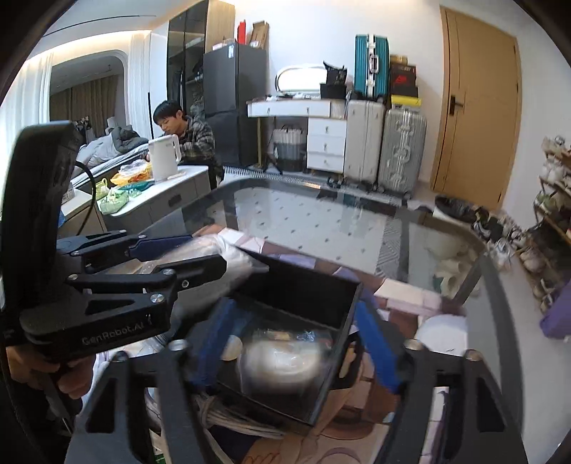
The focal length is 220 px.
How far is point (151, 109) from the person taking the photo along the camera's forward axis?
7.247 feet

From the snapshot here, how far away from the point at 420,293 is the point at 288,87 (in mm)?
2420

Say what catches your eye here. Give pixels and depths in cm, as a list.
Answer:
- person (186,132): 122.7 cm
- white kettle (164,157): 90.2 cm

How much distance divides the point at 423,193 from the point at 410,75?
1.154 meters

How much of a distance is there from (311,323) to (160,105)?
1.645 m

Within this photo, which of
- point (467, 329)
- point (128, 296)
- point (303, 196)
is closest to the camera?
point (128, 296)

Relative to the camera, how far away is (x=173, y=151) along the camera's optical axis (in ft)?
3.075

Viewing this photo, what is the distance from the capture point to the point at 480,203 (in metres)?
1.737

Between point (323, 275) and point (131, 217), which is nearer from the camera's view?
point (323, 275)

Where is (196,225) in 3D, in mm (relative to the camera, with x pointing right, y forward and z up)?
(-198, 403, 43)

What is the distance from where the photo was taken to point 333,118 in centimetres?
161.5

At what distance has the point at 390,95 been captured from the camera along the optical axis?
4.486ft

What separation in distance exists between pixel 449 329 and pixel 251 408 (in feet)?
0.781

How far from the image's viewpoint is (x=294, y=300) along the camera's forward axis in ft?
0.686

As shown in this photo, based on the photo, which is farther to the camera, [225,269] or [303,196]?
[303,196]

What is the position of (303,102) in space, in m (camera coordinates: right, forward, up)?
(0.064, 1.614, 1.264)

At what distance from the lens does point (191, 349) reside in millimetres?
68

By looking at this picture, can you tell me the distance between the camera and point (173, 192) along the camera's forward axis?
0.893 m
